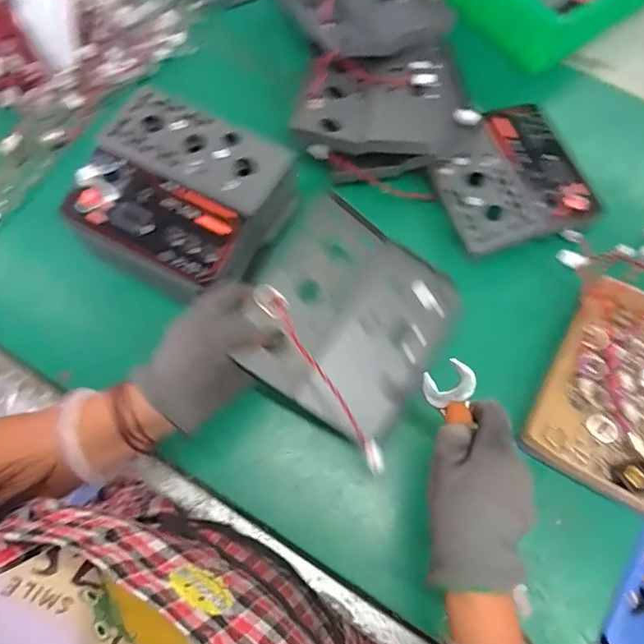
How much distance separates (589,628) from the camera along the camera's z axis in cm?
38.5

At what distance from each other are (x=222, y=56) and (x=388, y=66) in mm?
193

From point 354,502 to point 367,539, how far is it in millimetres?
32

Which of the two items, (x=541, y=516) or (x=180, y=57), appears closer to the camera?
(x=541, y=516)

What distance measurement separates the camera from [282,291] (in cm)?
40.9

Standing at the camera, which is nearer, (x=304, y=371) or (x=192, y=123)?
(x=304, y=371)

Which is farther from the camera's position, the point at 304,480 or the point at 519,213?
the point at 519,213

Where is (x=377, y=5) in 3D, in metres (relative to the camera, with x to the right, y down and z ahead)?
(0.067, -0.376, 0.623)

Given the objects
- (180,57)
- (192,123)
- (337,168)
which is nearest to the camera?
(192,123)

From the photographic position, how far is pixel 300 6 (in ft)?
2.12

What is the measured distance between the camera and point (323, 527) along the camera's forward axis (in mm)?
424

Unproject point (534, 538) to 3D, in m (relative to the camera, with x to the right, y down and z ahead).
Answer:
(0.182, 0.185, 0.416)

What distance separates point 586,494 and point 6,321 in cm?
61.5

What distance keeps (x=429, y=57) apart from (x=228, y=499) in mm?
495

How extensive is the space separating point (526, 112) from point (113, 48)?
45.1 cm

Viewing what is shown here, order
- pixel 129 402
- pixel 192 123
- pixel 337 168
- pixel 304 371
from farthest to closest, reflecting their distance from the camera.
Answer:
pixel 337 168, pixel 192 123, pixel 304 371, pixel 129 402

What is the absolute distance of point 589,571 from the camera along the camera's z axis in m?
0.40

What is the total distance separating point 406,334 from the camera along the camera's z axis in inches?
16.73

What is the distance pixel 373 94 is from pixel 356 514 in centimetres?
42.0

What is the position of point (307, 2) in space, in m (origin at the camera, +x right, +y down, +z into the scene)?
(-0.017, -0.390, 0.644)

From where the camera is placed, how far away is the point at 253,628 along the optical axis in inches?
9.94

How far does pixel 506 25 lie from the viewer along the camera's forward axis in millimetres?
631

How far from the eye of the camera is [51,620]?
0.22 metres
